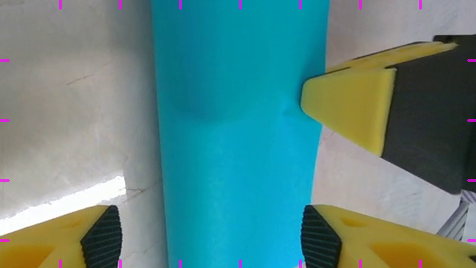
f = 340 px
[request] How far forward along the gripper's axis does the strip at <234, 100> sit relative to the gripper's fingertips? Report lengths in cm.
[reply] ~4.5 cm
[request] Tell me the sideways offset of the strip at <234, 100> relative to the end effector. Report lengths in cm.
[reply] right by 0.9 cm
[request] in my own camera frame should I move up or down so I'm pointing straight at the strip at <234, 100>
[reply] up
